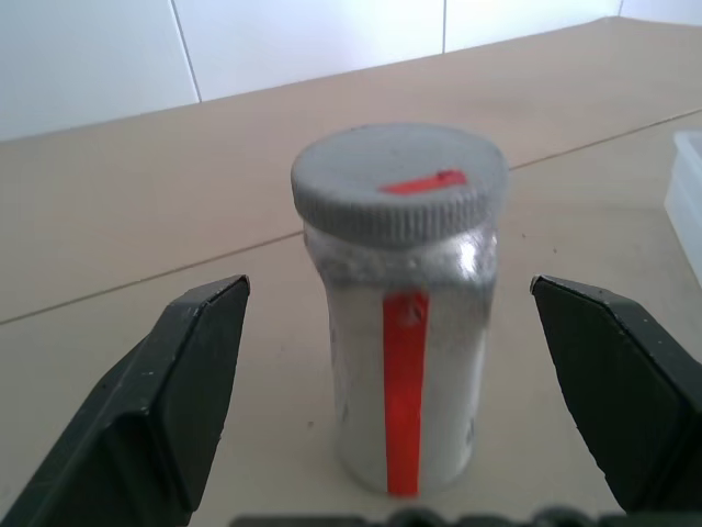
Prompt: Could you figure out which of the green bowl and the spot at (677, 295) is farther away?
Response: I can't see the green bowl here.

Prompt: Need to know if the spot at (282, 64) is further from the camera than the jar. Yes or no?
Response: yes

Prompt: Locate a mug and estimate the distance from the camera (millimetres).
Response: There isn't a mug in this view.

